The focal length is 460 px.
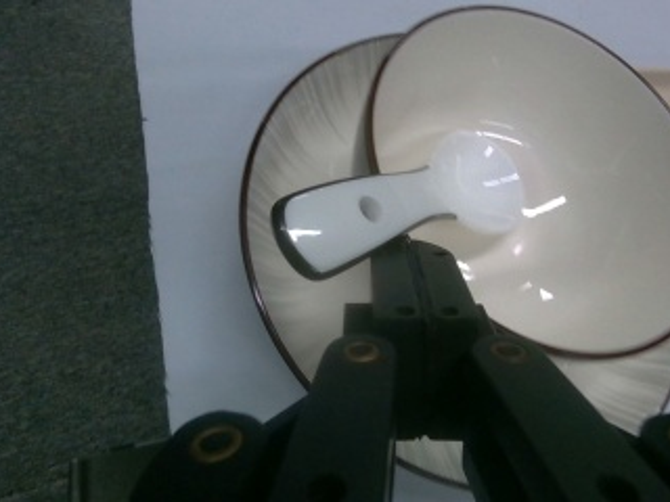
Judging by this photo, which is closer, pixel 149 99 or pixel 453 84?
pixel 453 84

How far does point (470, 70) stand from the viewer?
0.158 meters

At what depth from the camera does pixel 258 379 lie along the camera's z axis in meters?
0.169

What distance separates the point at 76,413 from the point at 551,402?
0.854 m

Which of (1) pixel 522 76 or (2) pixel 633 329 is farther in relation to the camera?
(1) pixel 522 76

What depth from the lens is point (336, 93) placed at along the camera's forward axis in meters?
0.187

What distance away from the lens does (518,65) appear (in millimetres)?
159

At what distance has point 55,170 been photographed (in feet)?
2.837

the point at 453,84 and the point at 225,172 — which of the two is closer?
the point at 453,84

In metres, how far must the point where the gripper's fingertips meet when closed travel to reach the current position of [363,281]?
0.062

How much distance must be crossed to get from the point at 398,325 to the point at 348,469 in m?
0.033

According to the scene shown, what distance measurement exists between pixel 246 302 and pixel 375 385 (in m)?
0.120

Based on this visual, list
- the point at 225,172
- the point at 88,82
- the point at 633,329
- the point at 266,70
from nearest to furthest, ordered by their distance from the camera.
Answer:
the point at 633,329, the point at 225,172, the point at 266,70, the point at 88,82

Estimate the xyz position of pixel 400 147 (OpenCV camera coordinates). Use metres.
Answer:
(0.024, -0.038, 0.166)

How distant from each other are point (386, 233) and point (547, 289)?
8.8cm

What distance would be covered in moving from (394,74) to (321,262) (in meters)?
0.079

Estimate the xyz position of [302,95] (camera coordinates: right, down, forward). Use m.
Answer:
(-0.012, -0.060, 0.176)

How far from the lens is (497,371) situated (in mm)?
67

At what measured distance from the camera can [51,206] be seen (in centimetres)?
84.3

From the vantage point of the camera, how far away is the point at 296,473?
0.050m

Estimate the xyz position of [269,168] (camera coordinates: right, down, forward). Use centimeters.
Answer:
(-2.3, -2.9, 16.3)

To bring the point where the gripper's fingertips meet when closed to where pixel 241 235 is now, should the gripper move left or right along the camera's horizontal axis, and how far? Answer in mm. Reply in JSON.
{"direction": "left", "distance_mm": 47}

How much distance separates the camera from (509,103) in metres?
0.167

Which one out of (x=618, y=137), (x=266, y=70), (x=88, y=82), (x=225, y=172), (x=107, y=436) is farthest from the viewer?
(x=88, y=82)

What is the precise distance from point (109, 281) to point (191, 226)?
2.370 feet

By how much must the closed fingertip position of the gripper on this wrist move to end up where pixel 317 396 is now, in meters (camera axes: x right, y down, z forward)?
(-0.020, 0.013, -0.050)

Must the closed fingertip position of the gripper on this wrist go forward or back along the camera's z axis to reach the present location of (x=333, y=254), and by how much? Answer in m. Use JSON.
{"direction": "back", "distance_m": 0.018}
